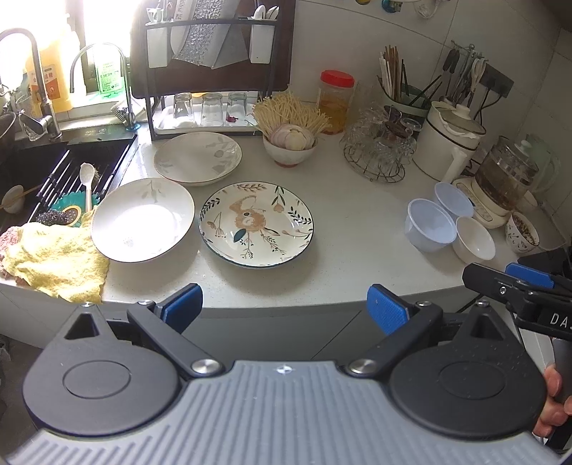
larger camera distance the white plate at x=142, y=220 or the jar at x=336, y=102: the jar
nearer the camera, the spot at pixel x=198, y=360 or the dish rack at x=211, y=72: the spot at pixel x=198, y=360
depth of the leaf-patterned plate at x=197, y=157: 55.0 cm
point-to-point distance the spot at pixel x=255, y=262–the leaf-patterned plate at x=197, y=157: 29.3 cm
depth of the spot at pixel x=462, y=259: 46.3 cm
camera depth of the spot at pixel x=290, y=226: 45.4 cm
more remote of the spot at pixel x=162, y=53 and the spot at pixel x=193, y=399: the spot at pixel x=162, y=53
